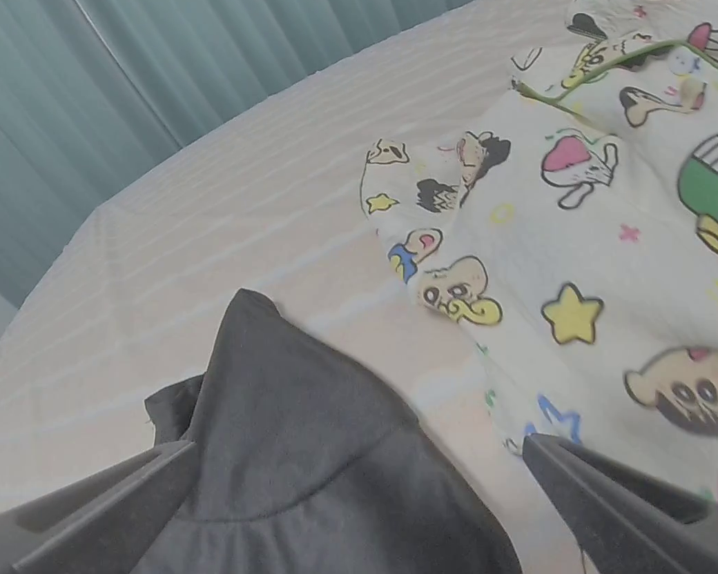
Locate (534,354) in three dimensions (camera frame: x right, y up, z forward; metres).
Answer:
(0.066, -0.026, 0.126)

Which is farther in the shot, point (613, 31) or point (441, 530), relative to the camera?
point (613, 31)

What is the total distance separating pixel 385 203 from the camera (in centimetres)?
24.2

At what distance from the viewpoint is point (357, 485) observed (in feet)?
0.485

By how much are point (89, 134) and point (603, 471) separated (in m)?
1.827

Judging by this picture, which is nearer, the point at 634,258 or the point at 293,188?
the point at 634,258

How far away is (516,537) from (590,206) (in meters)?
0.131

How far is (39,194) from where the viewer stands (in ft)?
4.596

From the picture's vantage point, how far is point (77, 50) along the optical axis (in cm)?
99.2

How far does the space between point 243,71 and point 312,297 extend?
1300 mm

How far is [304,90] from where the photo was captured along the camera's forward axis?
80.5 centimetres

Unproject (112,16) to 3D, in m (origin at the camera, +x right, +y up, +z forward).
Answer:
(-0.913, 0.989, 0.941)

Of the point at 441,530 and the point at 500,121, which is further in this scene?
the point at 500,121

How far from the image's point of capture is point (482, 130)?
7.64 inches

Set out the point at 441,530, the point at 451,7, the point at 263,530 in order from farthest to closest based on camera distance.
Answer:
the point at 451,7, the point at 263,530, the point at 441,530

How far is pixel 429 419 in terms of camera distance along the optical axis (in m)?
0.168

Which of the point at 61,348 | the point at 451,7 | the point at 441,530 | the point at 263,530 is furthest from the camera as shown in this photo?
the point at 451,7

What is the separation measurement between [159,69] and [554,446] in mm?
1577

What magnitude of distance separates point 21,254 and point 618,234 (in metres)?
2.658

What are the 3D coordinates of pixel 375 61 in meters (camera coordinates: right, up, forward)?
(0.039, 0.507, 0.721)

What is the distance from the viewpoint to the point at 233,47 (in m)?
1.118

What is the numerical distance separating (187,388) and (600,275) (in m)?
0.242

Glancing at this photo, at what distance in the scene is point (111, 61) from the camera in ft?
3.453
